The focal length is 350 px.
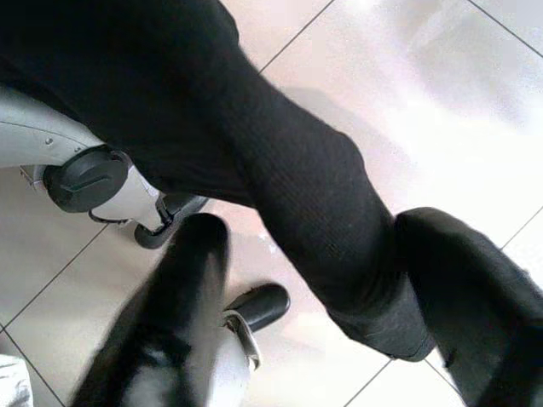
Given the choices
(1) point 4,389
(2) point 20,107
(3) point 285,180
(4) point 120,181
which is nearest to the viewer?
(3) point 285,180

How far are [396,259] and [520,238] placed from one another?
2.056 ft

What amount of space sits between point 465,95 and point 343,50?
22.5 cm

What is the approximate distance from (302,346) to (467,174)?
417mm

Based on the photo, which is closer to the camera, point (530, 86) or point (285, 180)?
point (285, 180)

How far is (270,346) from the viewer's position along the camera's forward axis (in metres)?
0.631

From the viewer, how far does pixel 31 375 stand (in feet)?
2.099

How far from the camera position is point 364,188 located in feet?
0.271

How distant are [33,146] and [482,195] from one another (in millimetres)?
630

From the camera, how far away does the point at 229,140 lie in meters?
0.068

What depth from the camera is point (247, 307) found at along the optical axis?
597 millimetres

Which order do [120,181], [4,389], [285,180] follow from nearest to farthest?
1. [285,180]
2. [120,181]
3. [4,389]

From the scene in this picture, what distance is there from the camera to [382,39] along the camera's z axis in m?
0.601

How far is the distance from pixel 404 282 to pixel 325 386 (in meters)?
0.606

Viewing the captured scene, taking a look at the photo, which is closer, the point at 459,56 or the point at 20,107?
the point at 20,107

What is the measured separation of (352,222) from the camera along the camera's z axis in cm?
7.8

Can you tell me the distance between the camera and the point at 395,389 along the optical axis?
23.45 inches

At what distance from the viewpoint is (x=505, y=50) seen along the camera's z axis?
23.03 inches

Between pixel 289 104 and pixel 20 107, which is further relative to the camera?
pixel 20 107

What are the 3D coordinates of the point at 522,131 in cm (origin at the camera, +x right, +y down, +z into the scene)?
(42.6, -12.2, 57.7)

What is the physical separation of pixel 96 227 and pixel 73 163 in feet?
1.263

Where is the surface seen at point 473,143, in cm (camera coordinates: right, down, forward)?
(34.7, -10.3, 58.5)

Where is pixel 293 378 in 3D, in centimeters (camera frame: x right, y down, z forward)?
(4.0, 31.6, 62.2)
